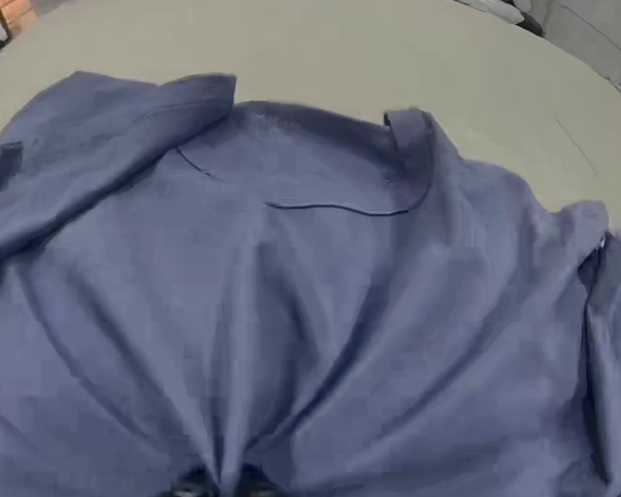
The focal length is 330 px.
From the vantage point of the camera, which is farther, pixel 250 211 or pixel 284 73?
pixel 284 73

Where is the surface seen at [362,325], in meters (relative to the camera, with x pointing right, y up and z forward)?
(0.021, -0.029, 0.128)

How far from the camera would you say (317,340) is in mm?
121

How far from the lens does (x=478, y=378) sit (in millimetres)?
120

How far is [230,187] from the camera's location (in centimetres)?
15.8

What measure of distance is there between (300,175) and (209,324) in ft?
0.298

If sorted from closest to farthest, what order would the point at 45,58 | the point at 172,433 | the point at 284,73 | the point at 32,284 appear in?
1. the point at 172,433
2. the point at 32,284
3. the point at 284,73
4. the point at 45,58

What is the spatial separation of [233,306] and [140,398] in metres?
0.049

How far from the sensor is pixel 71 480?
7.8 centimetres

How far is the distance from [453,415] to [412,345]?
0.032 meters

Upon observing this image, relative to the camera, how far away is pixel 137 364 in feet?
0.340

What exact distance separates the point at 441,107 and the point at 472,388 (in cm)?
22.0

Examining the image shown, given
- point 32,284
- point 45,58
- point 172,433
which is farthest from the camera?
point 45,58

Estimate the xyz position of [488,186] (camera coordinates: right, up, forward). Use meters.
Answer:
(0.104, 0.039, 0.180)

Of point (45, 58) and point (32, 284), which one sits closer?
point (32, 284)

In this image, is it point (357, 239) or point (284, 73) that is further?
point (284, 73)

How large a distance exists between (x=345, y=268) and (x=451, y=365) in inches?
2.31

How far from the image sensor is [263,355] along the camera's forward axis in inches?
4.44

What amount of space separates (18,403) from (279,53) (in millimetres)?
330

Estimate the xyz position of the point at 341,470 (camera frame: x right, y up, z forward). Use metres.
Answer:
(0.015, -0.076, 0.100)

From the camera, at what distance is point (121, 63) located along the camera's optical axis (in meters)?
0.282

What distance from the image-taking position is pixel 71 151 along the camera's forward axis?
0.154 metres

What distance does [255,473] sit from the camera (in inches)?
3.34
